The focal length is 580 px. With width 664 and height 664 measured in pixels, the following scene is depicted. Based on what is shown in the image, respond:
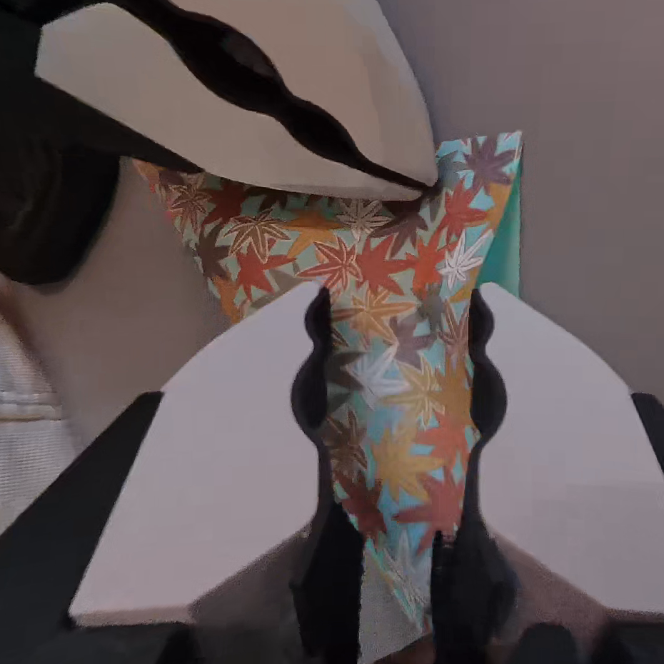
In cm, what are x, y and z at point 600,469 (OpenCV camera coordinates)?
(3.8, 1.9, 7.6)

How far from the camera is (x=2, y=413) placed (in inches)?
11.72

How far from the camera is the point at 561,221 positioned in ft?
0.443

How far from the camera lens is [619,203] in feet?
0.411

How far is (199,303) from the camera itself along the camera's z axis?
234 mm

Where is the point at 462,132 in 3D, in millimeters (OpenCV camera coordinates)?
(35, -53, 148)

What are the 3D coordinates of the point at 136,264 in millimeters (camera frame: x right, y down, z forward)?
(-80, -29, 256)

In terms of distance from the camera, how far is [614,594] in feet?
0.201

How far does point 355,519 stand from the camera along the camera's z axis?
0.160 m

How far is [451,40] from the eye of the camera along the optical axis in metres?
0.145

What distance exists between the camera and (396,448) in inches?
5.93

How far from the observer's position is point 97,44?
13.1 centimetres
